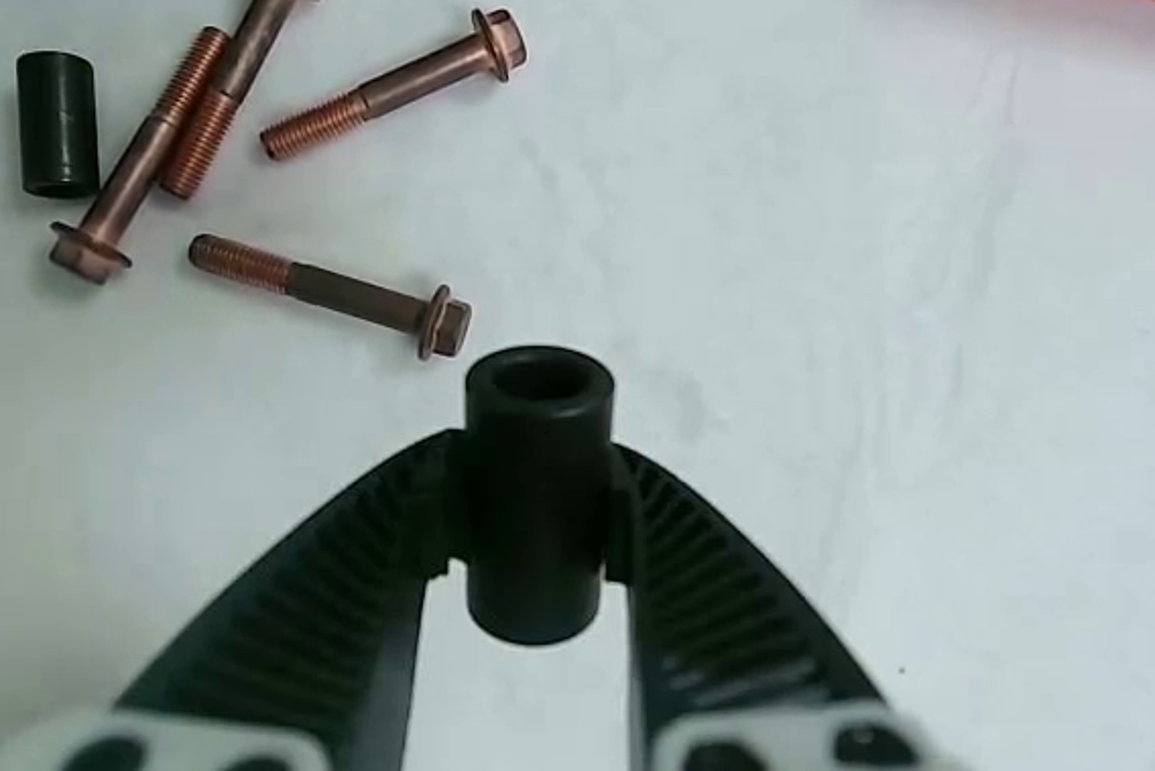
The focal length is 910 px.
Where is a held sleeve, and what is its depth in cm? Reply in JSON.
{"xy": [539, 428], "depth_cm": 12.3}
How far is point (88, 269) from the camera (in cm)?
22.8
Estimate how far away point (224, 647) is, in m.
0.093
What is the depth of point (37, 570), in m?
0.232
